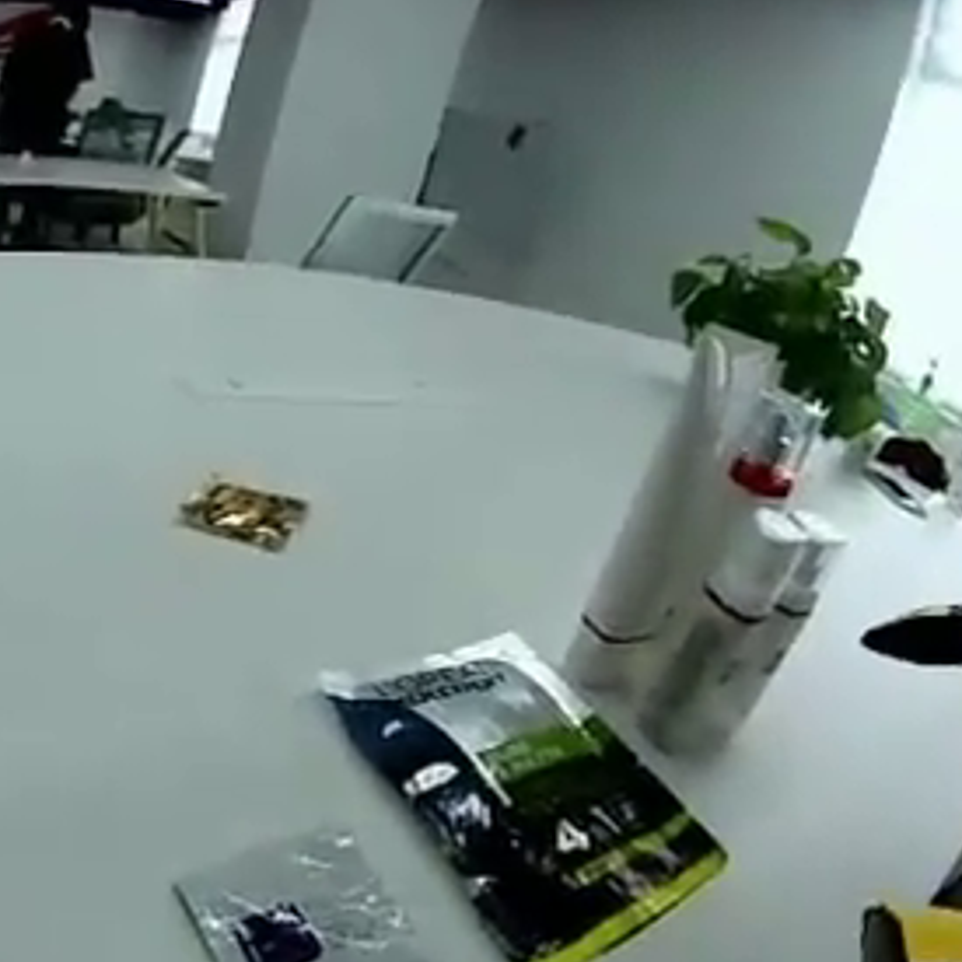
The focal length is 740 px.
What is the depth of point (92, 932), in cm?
19.2
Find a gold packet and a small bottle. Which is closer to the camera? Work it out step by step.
Gold packet: pixel (264, 519), depth ≈ 42.5 cm
Small bottle: pixel (690, 718), depth ≈ 33.0 cm
Comparison: 33.0 < 42.5
Answer: small bottle
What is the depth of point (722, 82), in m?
2.304
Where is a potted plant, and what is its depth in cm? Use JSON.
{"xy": [799, 306], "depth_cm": 92.2}
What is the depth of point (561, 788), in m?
0.295
